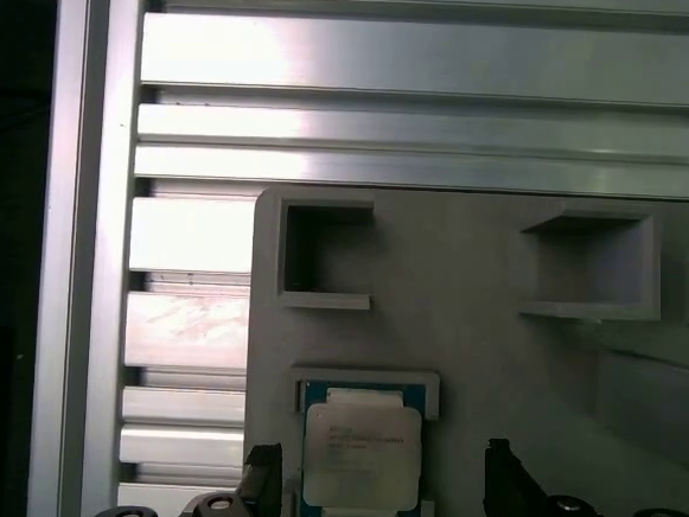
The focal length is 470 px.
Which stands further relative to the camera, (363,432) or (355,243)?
(355,243)

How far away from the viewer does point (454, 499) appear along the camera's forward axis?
0.603 feet

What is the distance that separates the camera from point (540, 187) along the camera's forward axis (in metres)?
0.20

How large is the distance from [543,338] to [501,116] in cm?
9.5

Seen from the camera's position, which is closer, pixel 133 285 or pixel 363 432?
pixel 363 432

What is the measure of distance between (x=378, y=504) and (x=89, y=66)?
0.21 metres

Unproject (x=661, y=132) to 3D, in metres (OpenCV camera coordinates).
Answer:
(0.135, -0.054, 0.198)

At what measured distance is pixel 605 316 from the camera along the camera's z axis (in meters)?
0.15

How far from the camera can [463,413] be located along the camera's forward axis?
0.611 ft

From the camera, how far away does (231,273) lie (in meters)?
0.20

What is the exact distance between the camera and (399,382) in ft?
0.58

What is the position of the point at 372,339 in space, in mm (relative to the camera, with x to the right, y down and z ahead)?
(12, 33, 189)

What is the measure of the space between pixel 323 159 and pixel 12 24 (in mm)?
1217

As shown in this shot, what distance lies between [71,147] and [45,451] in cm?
12.8

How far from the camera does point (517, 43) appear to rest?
0.20 meters

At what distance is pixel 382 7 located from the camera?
205mm

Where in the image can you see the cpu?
(362, 459)

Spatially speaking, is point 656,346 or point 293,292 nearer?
point 293,292
